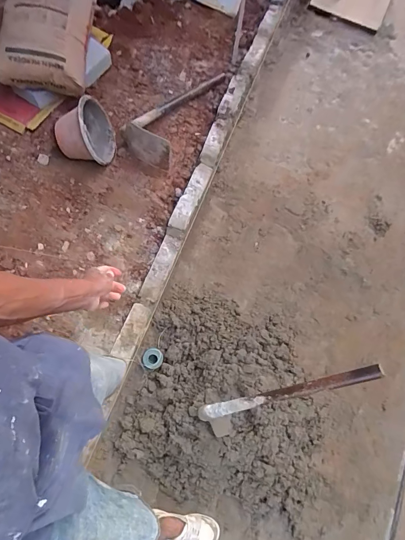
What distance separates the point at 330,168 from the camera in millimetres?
1955

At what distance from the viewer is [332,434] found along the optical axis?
1408 mm

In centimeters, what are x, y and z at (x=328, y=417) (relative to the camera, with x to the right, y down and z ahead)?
(54.8, 66.9, 142.5)

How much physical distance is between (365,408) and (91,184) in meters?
1.596

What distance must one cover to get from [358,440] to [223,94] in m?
1.708

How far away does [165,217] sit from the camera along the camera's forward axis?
5.113 ft

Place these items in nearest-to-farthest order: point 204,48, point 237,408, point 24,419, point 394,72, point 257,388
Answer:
point 24,419 < point 237,408 < point 257,388 < point 204,48 < point 394,72

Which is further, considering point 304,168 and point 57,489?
point 304,168

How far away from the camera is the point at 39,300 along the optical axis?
1.595ft

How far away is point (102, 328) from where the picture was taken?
4.260 ft

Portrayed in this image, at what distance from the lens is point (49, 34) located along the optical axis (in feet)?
4.769

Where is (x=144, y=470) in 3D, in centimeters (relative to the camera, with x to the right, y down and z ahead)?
(-23.5, 81.3, 121.6)

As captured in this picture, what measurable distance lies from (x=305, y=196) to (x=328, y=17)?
43.23 inches

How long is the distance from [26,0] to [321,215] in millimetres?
1558

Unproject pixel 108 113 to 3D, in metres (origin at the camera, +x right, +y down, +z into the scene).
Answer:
(-0.452, -0.702, 1.666)

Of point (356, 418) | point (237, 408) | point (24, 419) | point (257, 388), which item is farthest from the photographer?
point (356, 418)

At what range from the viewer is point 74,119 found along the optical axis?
1.484 meters

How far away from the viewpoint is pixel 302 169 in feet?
6.306

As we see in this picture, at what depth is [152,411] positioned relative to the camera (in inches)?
50.33

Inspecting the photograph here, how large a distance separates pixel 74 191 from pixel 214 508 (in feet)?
4.795

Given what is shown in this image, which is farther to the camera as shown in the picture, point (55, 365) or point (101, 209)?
point (101, 209)

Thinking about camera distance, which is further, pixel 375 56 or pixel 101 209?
pixel 375 56

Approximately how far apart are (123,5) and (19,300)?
77.38 inches
